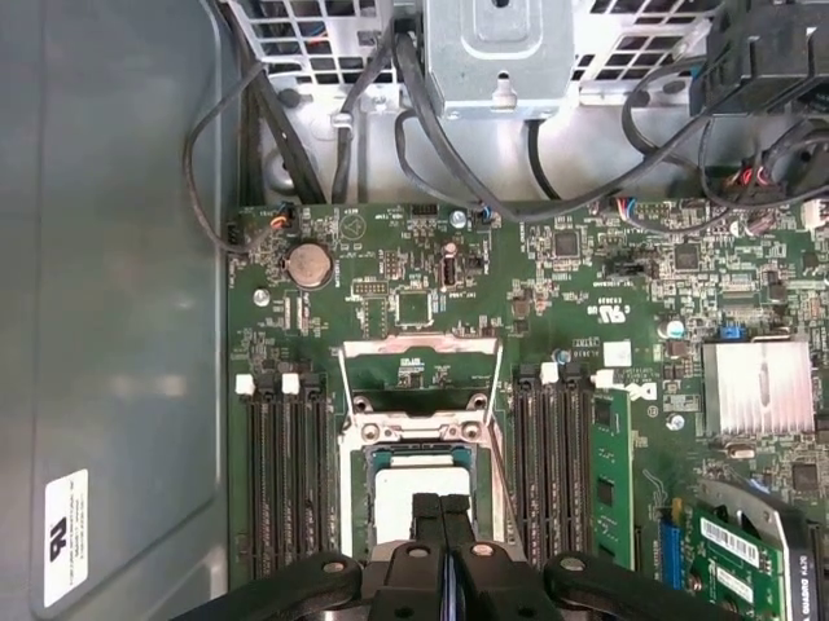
Prompt: The silver heatsink width, in millimetres?
Response: Maybe 48 mm.

Prompt: how far is the cpu cover at (417, 342) from the silver heatsink at (763, 386) in real life
Answer in millimetres.
Response: It comes to 160 mm.

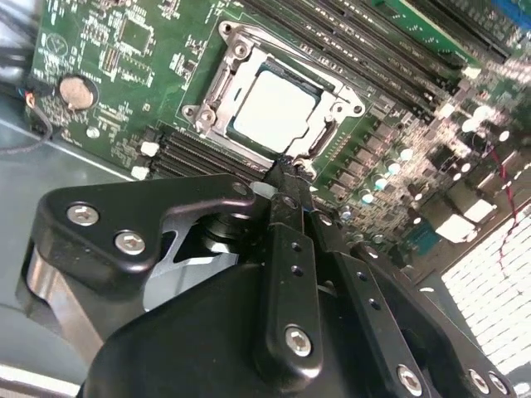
Prompt: The cpu width, in millimetres?
Response: Maybe 42 mm.

